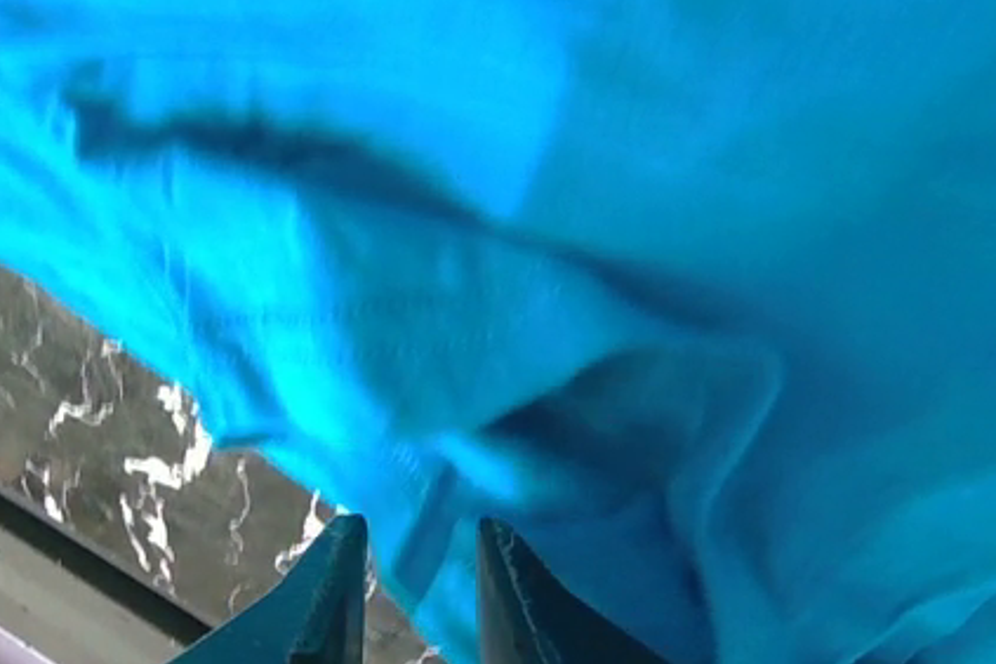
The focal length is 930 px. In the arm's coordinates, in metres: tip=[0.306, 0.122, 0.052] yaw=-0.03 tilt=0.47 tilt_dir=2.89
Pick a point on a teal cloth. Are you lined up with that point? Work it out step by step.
Teal cloth: at (679, 206)
Spot straight below the gripper: (467, 455)
Gap right in the image ≈ 0.026 m
Gap up in the image ≈ 0.050 m
Image right, in the arm's axes = (cos(yaw), sin(yaw)) = (cos(-0.03), sin(-0.03)) = (1.000, -0.030)
Image up, in the arm's axes = (-sin(yaw), cos(yaw)) = (0.030, 1.000)
Move = gap right × image right + gap up × image up = 0.026 × (1.000, -0.030) + 0.050 × (0.030, 1.000) = (0.028, 0.049) m
Goal = tip + move = (0.306, 0.122) + (0.028, 0.049) = (0.334, 0.171) m
Distance to move = √(0.028² + 0.049²) = 0.056 m
Lined up (within 0.02 m)? 0.056 ≥ 0.02, so no
